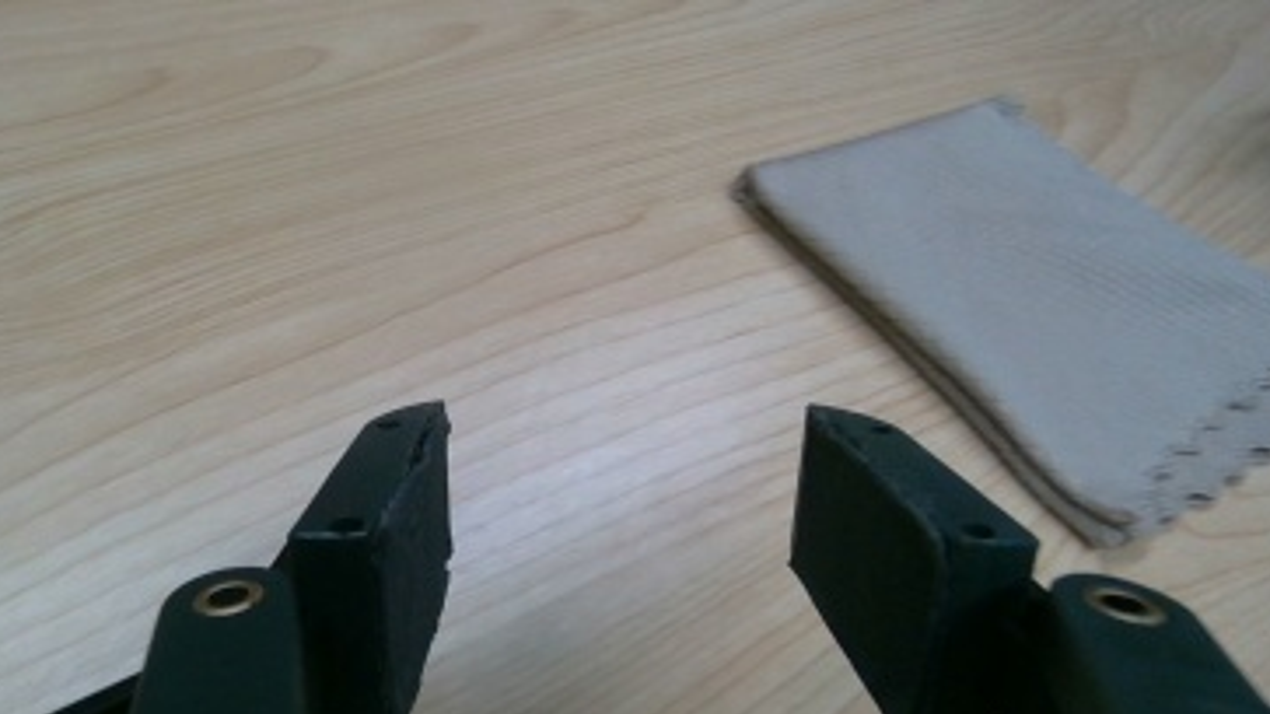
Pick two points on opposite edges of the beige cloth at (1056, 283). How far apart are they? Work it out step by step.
Actual size: about 12.8 cm
Endpoints: (903, 130), (1240, 467)
Size in the image = sqrt((1240 - 903)^2 + (467 - 130)^2) = 477 px
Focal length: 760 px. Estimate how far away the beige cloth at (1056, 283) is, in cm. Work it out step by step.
Distance from the camera = focal length * actual size / size in the image = 760 * 12.8 / 477 = 20.4 cm
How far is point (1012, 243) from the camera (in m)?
0.210
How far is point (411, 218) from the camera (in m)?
0.181
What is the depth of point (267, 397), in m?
0.145
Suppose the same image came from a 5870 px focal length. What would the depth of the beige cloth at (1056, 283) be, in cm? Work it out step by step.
Distance from the camera = focal length * actual size / size in the image = 5870 * 12.8 / 477 = 157.5 cm
